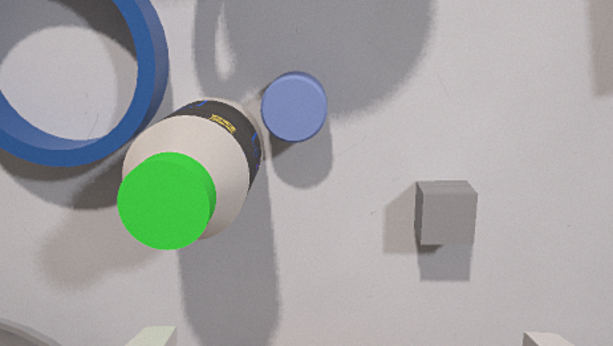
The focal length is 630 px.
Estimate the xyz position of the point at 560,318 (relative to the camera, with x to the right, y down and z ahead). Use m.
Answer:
(0.126, 0.073, 0.311)

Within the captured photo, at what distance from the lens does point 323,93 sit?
26.6 cm

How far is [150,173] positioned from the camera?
0.197 metres

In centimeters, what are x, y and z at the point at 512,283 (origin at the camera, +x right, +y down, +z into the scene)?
(10.1, 5.4, 30.8)

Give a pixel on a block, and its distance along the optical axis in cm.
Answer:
(445,212), 27.6 cm

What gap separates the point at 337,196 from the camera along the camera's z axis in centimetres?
30.0

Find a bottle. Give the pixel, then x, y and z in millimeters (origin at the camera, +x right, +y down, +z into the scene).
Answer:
[190, 173], at (-36, 0, 197)

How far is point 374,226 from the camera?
30.3 centimetres

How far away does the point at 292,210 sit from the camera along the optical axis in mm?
302

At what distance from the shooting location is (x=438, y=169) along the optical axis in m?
0.296

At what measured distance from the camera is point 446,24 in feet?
0.921

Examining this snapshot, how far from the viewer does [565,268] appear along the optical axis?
30.5 cm

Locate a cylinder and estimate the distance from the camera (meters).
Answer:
(293, 106), 0.266 meters
